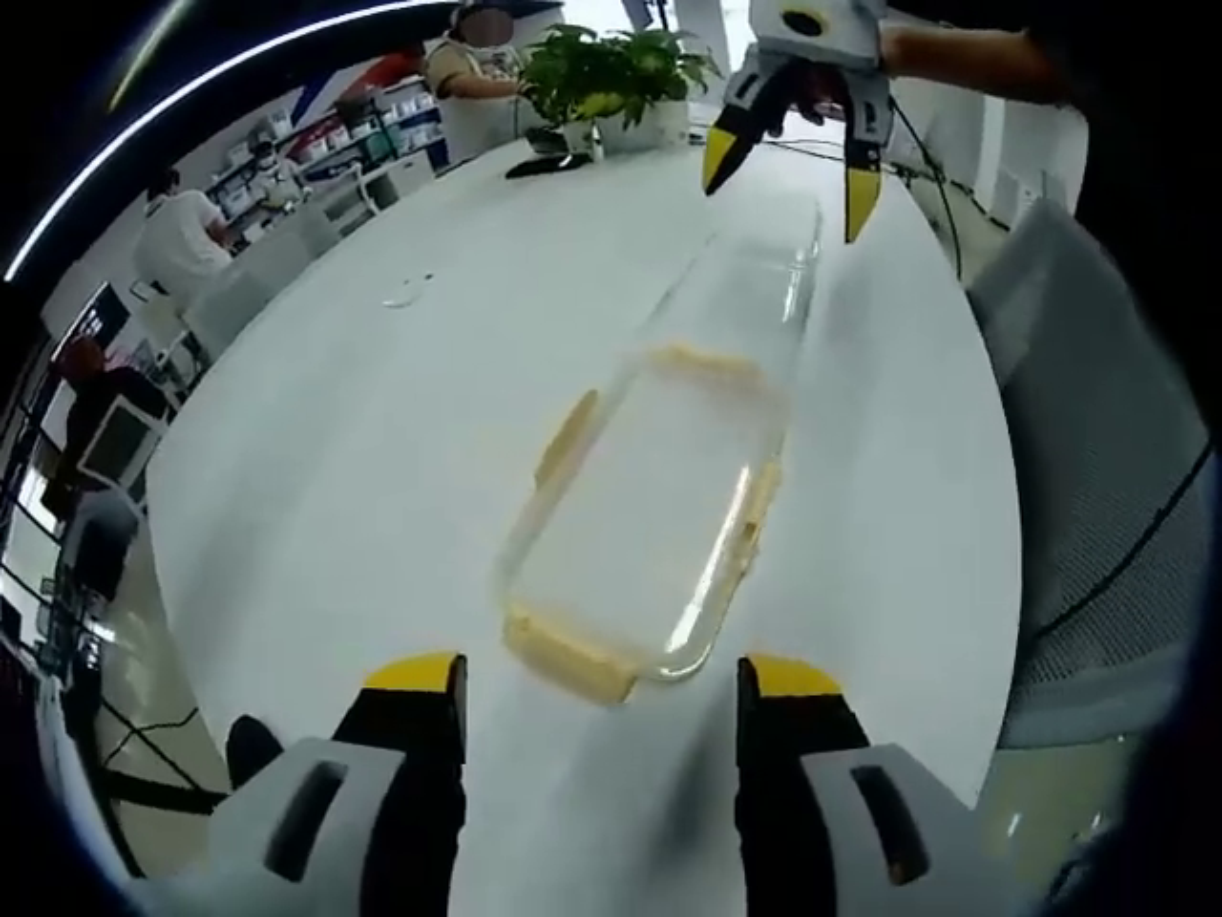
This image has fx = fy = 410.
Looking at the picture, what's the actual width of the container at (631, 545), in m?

It's about 0.110 m across.

